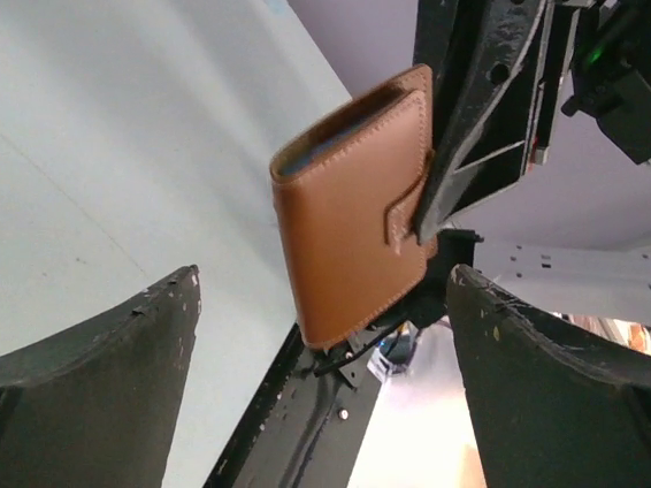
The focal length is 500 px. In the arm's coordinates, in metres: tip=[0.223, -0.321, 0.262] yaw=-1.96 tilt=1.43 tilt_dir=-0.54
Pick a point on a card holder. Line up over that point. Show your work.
Card holder: at (349, 172)
Where the gripper would land: (23, 377)
Error right in the image ≈ 0.010 m
Error up in the image ≈ 0.040 m
Image right, in the arm's axes = (cos(yaw), sin(yaw)) = (cos(-1.96), sin(-1.96)) = (-0.379, -0.925)
Image up, in the arm's axes = (-sin(yaw), cos(yaw)) = (0.925, -0.379)
Move = error right × image right + error up × image up = 0.010 × (-0.379, -0.925) + 0.040 × (0.925, -0.379) = (0.033, -0.024) m
Goal = tip + move = (0.223, -0.321) + (0.033, -0.024) = (0.256, -0.345) m
Length of the move = √(0.033² + (-0.024)²) = 0.041 m
Lined up before the move (within 0.02 m)? 0.041 ≥ 0.02, so no
